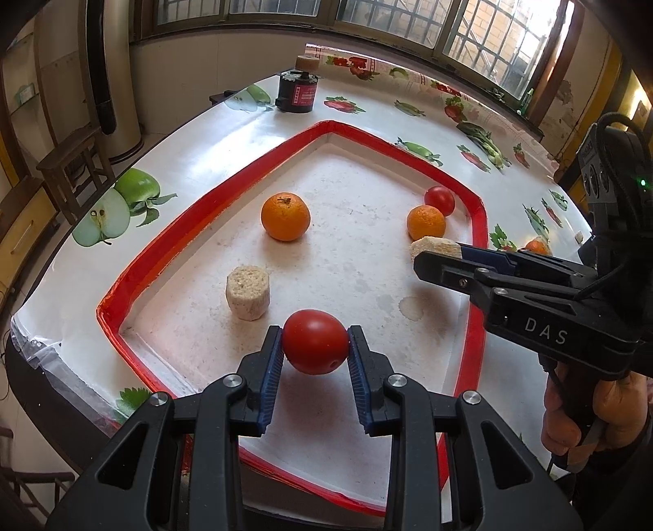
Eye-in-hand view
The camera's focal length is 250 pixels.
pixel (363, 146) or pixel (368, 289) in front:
pixel (368, 289)
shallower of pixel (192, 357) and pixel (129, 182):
pixel (192, 357)
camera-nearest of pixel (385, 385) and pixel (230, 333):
pixel (385, 385)
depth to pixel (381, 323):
15.7 centimeters
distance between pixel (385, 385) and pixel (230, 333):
9.5 centimeters
